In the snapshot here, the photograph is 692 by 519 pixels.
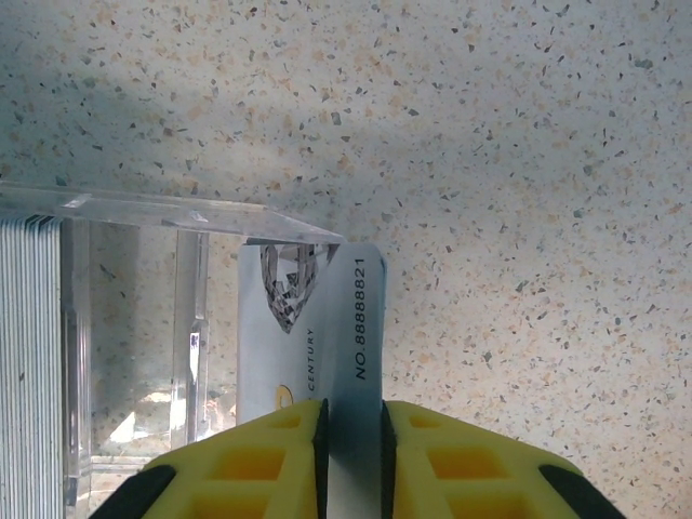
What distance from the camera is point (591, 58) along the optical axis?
0.158 meters

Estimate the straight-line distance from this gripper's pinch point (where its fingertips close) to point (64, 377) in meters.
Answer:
0.071

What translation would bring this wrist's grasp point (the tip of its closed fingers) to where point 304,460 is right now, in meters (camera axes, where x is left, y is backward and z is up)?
(0.008, 0.028, 0.004)

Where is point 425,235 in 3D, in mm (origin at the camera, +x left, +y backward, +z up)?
(-30, -163, 11)

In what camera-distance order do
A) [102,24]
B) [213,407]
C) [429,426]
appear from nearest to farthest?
[429,426], [102,24], [213,407]

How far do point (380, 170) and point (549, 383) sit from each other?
11.6 centimetres

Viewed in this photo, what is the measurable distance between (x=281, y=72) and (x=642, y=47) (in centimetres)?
13.7

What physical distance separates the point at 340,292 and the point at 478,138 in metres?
0.102

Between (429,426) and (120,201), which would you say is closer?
(429,426)

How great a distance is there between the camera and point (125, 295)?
0.154 metres

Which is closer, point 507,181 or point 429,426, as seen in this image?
point 429,426

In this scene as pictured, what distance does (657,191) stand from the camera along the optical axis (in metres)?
0.171

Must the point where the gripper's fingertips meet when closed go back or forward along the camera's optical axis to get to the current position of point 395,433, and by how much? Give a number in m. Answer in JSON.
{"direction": "back", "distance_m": 0.020}

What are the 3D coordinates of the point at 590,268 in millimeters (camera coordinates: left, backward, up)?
(-100, -173, -2)

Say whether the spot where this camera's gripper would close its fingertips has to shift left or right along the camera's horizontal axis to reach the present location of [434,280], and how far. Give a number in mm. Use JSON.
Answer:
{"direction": "right", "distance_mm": 33}

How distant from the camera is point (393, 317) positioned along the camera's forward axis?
0.549 feet

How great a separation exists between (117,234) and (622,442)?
23.0 centimetres

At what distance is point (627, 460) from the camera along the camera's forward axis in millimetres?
192

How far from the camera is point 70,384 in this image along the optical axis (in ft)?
0.341

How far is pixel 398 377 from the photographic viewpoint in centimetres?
17.2

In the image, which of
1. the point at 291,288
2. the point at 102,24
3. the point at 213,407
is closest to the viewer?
the point at 291,288

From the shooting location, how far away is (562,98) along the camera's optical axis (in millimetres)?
160

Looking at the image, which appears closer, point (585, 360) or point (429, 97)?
point (429, 97)

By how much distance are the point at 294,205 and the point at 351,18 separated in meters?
0.068

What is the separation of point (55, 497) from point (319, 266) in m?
0.090

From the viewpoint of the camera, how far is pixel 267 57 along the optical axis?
14.6cm

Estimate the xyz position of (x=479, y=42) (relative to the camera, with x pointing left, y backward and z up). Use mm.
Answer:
(-48, -153, 81)
